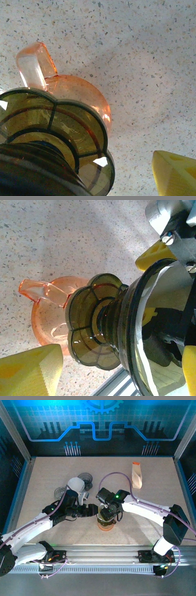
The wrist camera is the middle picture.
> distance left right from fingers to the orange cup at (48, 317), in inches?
3.7 inches to the left
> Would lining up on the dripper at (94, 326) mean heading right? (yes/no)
no
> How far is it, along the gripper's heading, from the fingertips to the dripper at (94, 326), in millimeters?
about 66 millimeters
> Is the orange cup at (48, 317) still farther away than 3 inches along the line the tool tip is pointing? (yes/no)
yes
